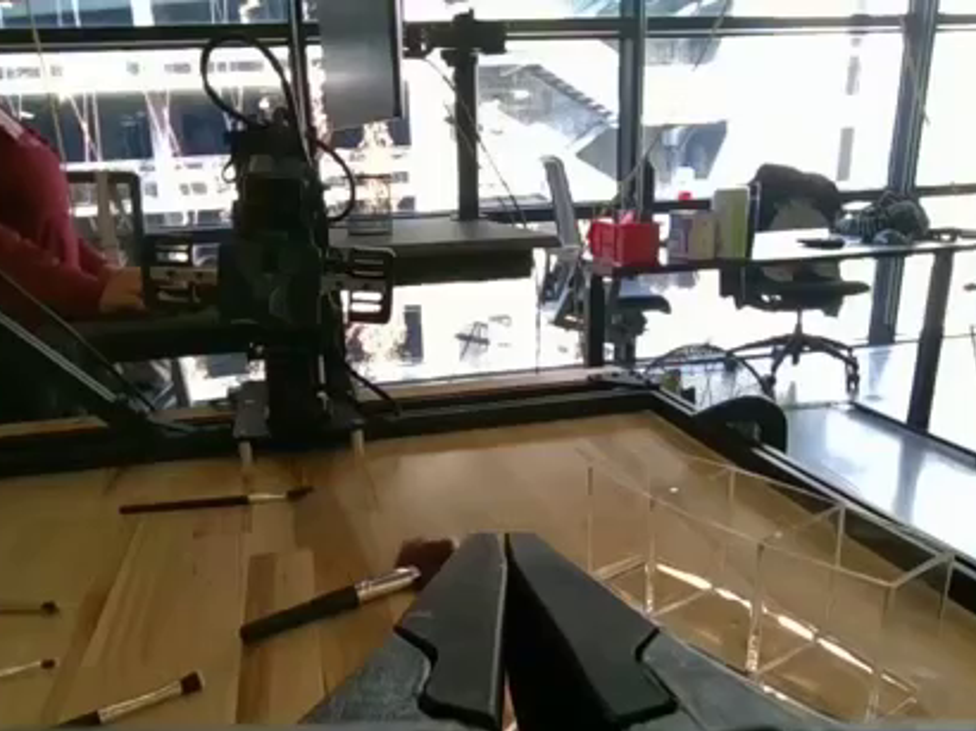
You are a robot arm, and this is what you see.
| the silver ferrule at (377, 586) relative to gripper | 48 millimetres left, 205 millimetres down, 321 millimetres forward |
